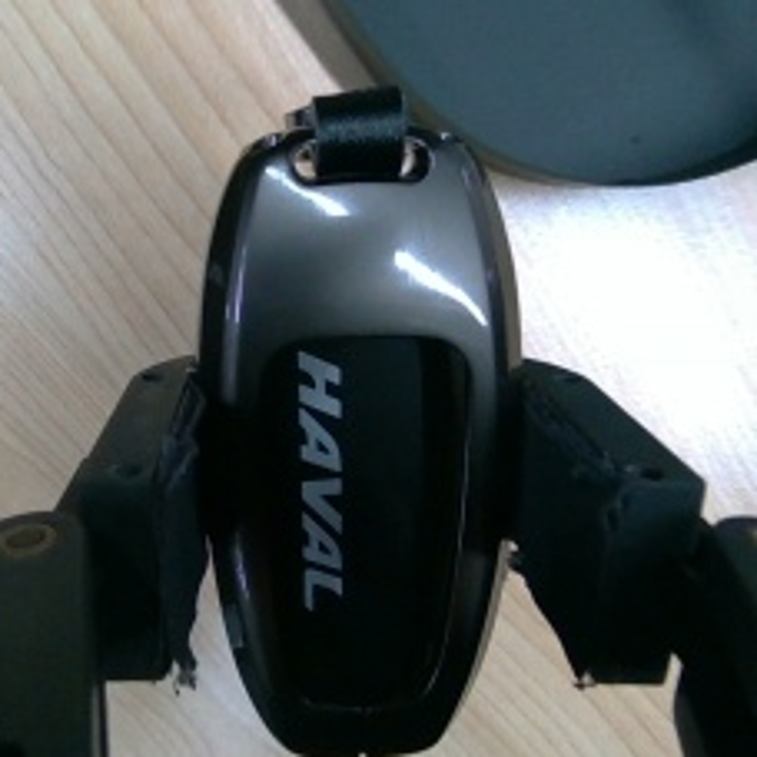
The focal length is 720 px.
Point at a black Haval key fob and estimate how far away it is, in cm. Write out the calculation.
Pixel: (356, 330)
Endpoints: (207, 423), (503, 423)
Size in pixels = 503 - 207 = 296 px
Actual size: about 3.6 cm
Depth = focal length * actual size / size in pixels = 720 * 3.6 / 296 = 8.8 cm
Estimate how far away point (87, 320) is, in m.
0.213
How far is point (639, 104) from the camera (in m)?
0.188
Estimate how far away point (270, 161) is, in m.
0.083
